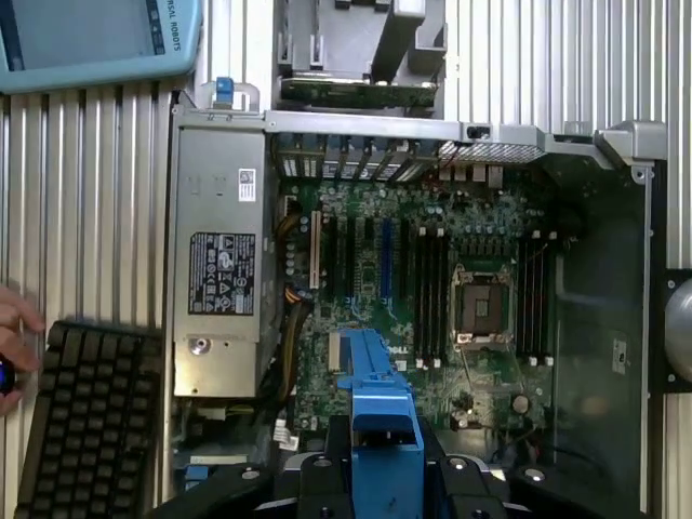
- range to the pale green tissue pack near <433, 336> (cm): Pale green tissue pack not visible.
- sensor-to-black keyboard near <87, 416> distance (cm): 45.5
